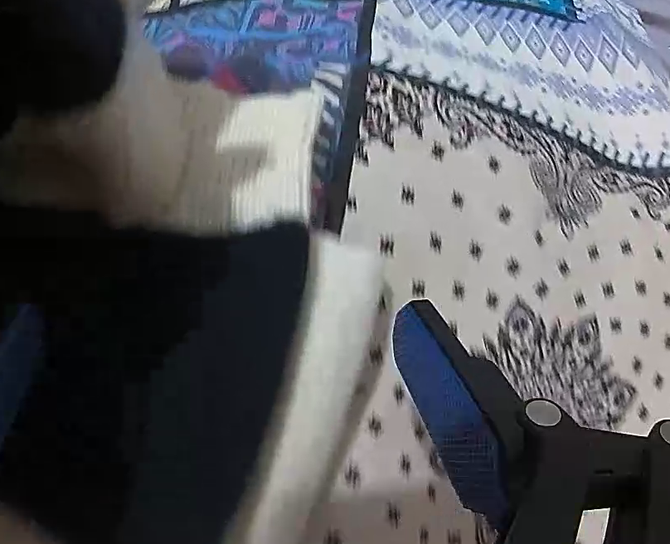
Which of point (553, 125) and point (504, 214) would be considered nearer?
point (504, 214)

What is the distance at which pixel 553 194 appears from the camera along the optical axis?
0.742 feet

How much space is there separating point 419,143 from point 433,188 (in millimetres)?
20

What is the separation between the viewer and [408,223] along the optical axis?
208mm

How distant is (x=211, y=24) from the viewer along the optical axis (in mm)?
254

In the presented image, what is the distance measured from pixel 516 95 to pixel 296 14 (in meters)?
0.127

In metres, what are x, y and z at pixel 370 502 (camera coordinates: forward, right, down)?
(0.156, 0.015, 0.076)

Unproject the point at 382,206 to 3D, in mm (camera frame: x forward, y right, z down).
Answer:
(206, 19, -26)

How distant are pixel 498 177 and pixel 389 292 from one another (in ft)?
0.239

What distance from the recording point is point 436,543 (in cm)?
15.3

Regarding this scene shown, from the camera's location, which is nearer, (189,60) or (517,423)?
(517,423)

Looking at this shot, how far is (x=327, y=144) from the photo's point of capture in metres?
0.206

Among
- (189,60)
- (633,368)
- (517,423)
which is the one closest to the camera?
(517,423)

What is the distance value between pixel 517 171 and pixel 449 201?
0.039m

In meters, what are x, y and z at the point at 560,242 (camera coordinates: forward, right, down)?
(0.221, 0.105, -0.009)

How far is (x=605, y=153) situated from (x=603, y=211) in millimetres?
40

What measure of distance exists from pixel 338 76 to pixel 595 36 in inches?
7.65

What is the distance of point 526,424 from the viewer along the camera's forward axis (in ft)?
0.263

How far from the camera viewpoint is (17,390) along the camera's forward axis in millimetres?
87

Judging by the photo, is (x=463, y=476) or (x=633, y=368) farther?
(x=633, y=368)

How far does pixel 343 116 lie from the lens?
21.0 cm

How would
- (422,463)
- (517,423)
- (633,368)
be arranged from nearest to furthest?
(517,423), (422,463), (633,368)

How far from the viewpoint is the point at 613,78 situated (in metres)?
0.270
